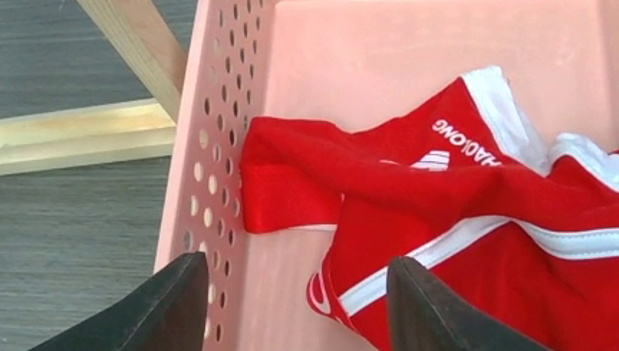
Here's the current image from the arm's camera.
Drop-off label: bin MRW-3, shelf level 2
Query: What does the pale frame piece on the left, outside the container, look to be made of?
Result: Light-colored wood
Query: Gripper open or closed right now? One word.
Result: Open
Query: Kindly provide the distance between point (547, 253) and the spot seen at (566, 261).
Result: About 0.006 m
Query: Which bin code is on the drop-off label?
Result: MRW-3
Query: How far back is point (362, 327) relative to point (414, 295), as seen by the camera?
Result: About 0.135 m
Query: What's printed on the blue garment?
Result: The garment is red, not blue, and the white lettering on it appears to read HAOLONG.
